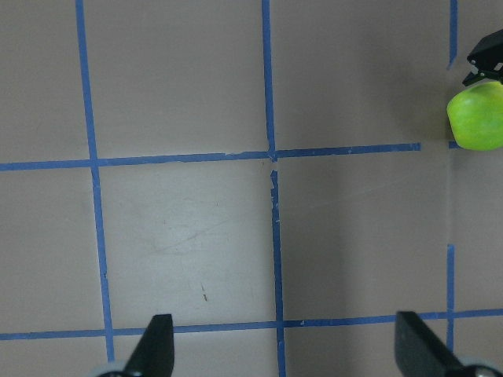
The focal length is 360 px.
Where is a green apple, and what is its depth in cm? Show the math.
Position in the image: (475, 110)
Opposite edges: (475, 86), (475, 149)
Size in the image = 149 − 86 = 63 px
Actual size ≈ 7.7 cm
Depth = focal length × actual size / size in the image = 360 × 7.7 / 63 = 44.0 cm
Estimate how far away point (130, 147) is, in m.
0.484
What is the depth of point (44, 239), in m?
0.497
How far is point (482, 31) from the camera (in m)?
0.473
